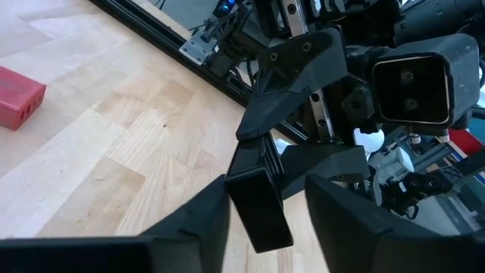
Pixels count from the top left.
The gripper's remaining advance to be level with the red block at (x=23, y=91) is 12 centimeters.
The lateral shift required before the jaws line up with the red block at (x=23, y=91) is 21 centimeters left.
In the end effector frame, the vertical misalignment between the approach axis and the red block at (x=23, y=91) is 2 centimeters up.
